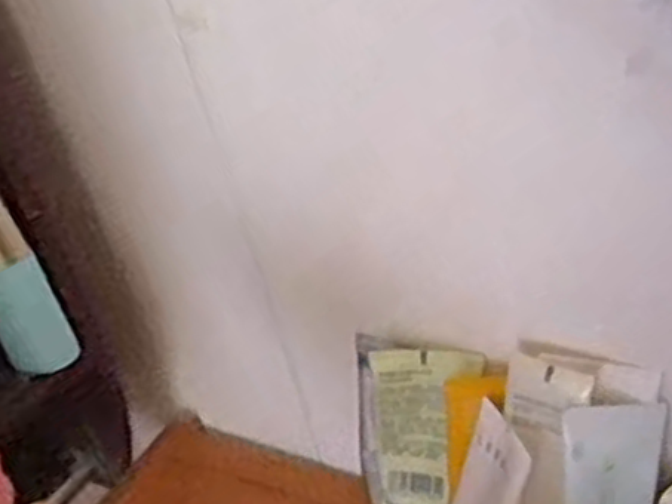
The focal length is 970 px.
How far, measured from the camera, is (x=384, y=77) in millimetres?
443

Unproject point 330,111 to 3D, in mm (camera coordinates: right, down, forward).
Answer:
(-2, -67, 472)

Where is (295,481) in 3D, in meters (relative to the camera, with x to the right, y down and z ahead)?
(-0.024, 0.148, 0.650)

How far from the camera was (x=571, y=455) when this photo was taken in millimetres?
455

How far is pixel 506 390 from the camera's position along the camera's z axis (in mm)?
482

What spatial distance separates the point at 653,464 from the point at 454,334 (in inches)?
4.85

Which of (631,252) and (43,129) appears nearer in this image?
(631,252)

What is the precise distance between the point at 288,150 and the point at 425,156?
76mm

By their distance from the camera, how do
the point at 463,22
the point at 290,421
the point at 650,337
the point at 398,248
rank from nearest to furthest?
the point at 463,22, the point at 650,337, the point at 398,248, the point at 290,421

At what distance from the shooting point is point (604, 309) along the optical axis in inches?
17.72

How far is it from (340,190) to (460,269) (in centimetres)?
7.2

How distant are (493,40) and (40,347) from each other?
0.982 feet

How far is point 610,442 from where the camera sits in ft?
1.504

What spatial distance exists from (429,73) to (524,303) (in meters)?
0.126

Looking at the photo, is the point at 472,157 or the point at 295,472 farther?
the point at 295,472

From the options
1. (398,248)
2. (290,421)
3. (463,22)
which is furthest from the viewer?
(290,421)

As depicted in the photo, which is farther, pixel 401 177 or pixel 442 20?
pixel 401 177

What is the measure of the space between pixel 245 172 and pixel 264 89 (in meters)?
0.056

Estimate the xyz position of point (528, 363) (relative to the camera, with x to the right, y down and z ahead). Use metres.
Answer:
(0.094, 0.055, 0.470)

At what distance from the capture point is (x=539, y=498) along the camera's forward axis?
19.05 inches

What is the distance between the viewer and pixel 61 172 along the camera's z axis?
600mm

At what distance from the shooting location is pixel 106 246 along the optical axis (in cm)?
62.2

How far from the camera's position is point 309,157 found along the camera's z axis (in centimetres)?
49.7
